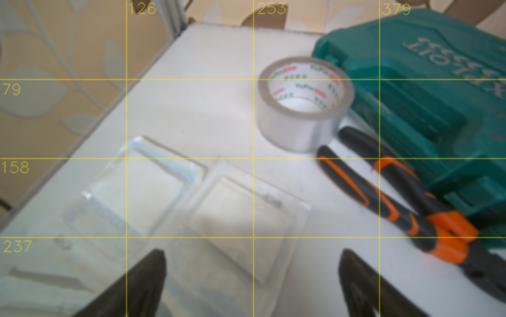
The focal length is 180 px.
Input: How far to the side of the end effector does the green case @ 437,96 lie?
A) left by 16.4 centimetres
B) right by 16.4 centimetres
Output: B) right by 16.4 centimetres
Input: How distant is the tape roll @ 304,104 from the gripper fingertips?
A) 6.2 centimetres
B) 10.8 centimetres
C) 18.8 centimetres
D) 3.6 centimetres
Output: C) 18.8 centimetres
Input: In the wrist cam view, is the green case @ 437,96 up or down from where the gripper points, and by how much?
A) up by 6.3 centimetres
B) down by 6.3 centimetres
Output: A) up by 6.3 centimetres
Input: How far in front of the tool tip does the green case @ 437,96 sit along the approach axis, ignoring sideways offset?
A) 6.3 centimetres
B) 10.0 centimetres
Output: B) 10.0 centimetres
